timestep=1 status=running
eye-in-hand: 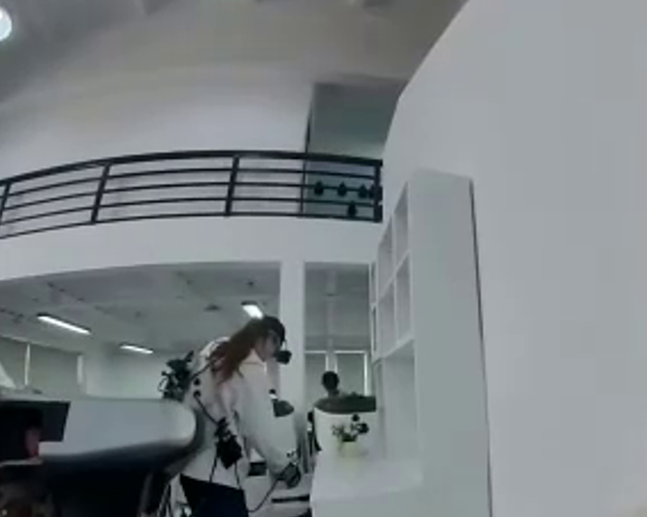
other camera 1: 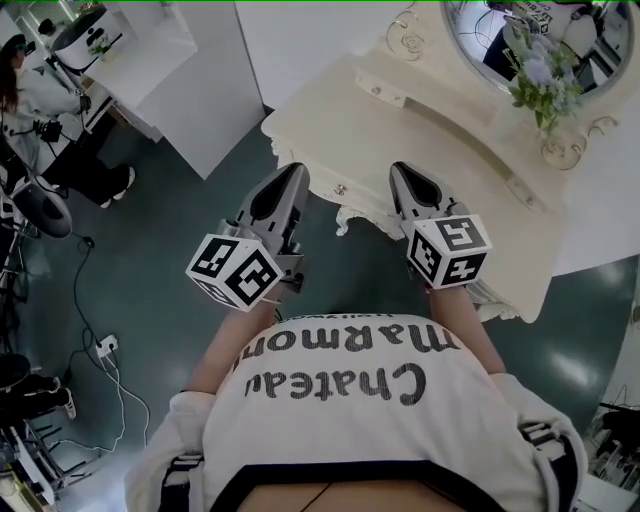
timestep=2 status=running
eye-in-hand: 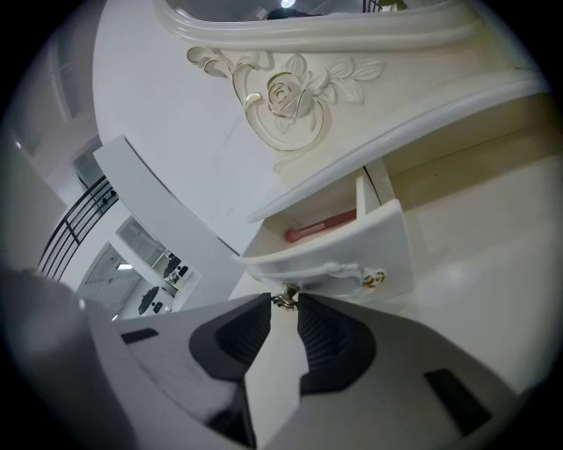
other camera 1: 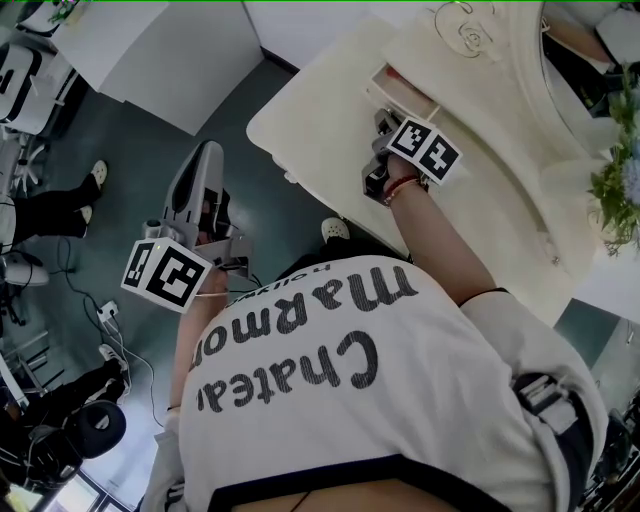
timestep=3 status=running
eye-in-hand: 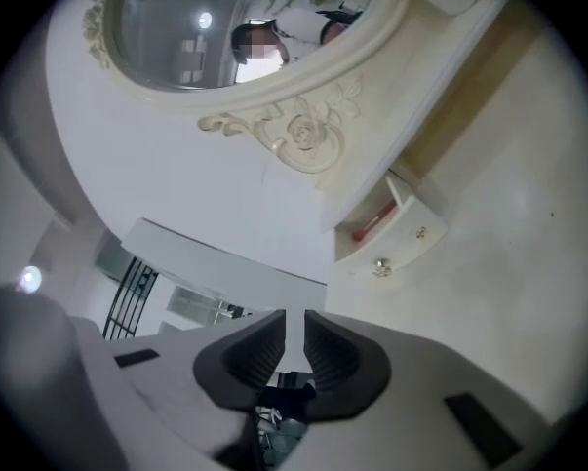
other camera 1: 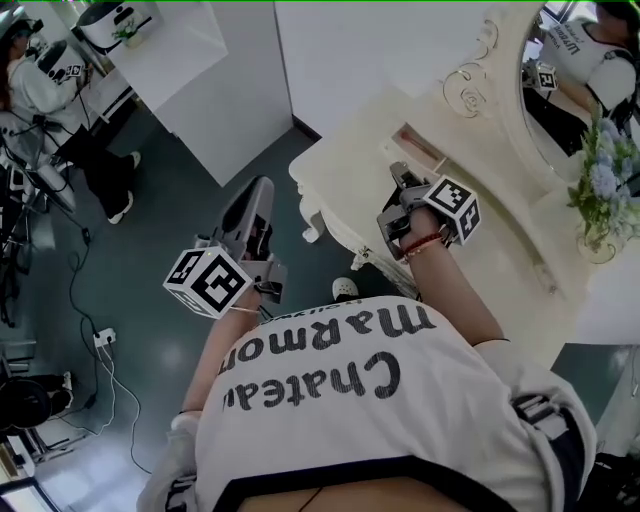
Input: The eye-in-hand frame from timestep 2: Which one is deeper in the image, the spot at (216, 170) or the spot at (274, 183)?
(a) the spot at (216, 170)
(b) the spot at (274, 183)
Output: (a)
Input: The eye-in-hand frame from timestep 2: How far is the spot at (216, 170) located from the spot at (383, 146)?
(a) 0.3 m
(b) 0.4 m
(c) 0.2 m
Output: (b)
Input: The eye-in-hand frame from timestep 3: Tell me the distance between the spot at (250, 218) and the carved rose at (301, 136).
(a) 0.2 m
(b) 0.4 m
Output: (b)
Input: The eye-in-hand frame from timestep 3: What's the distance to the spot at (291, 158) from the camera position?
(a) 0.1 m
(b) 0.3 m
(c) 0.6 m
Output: (b)
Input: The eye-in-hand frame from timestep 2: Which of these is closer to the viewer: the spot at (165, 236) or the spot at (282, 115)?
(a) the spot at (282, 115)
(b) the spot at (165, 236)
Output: (a)
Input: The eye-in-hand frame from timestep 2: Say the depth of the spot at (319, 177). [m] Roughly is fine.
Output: 0.1 m
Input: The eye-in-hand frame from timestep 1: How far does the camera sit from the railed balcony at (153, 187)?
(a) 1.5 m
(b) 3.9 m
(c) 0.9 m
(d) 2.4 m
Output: (b)
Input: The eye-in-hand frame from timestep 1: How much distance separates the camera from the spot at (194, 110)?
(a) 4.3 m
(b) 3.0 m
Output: (a)
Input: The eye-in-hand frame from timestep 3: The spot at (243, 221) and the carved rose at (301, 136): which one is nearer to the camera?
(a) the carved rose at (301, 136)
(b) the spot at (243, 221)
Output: (a)
